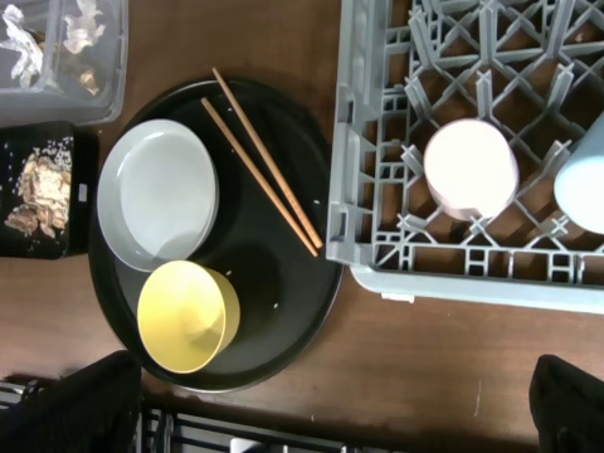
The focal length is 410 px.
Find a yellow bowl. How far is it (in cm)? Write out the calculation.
Pixel: (188, 315)
Edge pixels: (148, 351), (223, 275)
Size in pixels = sqrt((223 - 148)^2 + (351 - 275)^2) = 107 px
Physical size ≈ 12.5 cm
Depth = focal length * physical size / size in pixels = 410 * 12.5 / 107 = 47.9 cm
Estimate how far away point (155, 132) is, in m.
0.52
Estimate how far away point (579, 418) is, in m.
0.08
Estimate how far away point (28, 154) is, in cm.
61.8
